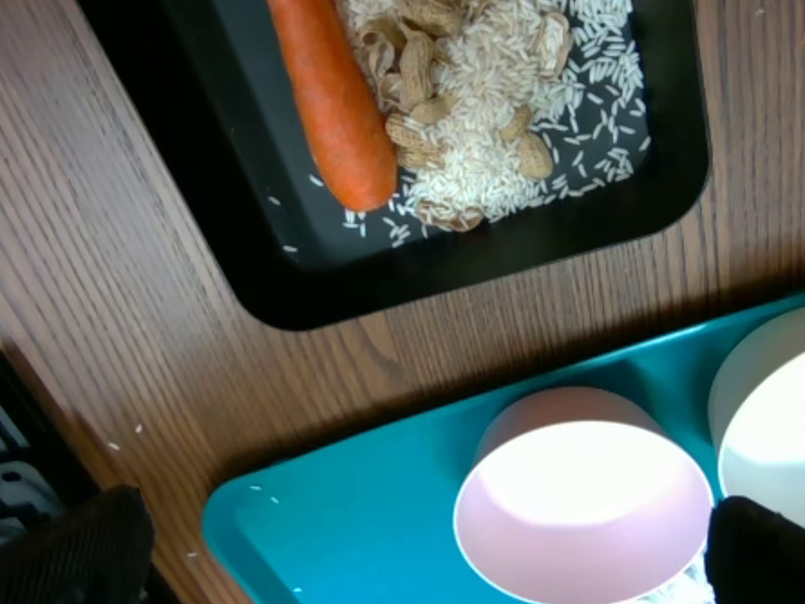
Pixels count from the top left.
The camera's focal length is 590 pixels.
> Taking x to grow rightward, would the offset dx = x_object - x_centre for the small pink round bowl @ (583, 507) be positive or negative?
positive
> Which direction of camera yaw, left or right, would bring the black tray @ (185, 31) closer to the middle of the image?
left
> Which half of the frame is the better place to drop a tool that must not touch the part of the black tray @ (185, 31), left or right?
right
